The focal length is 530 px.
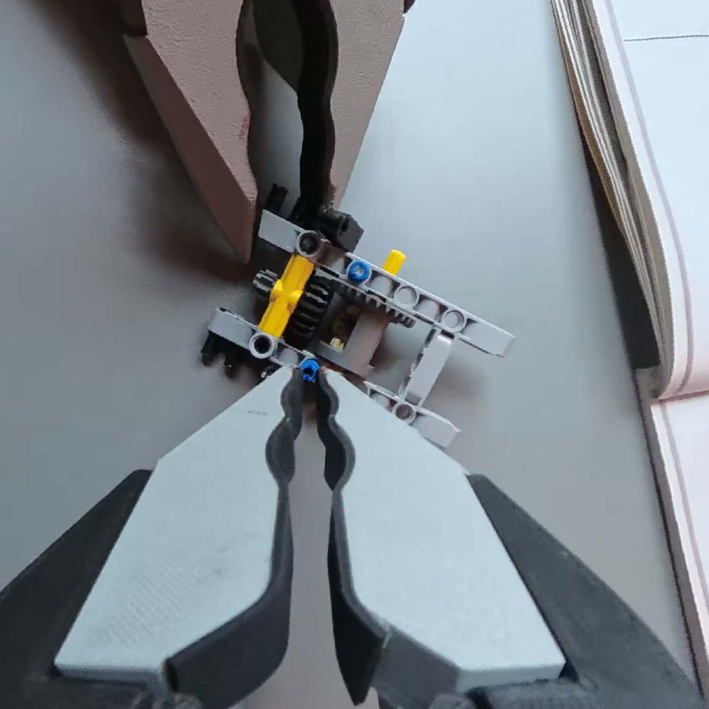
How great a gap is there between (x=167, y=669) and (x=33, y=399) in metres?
0.13

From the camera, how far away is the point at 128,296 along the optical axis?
6.68 inches

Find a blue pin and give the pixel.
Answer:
[309,371]

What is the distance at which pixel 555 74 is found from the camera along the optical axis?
20.6 centimetres

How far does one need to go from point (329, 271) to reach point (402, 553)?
10.2 cm

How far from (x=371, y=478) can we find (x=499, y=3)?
185mm

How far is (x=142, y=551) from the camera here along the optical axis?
0.242 ft

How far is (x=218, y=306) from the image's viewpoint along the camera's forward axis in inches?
6.86

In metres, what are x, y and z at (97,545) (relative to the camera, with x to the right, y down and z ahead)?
(-0.039, 0.029, 0.074)

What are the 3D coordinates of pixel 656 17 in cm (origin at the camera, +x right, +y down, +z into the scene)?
(9.9, -11.0, 20.4)

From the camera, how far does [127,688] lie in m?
0.06

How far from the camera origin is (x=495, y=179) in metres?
0.20

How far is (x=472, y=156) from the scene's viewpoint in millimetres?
197

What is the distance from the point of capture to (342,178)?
16.1 centimetres
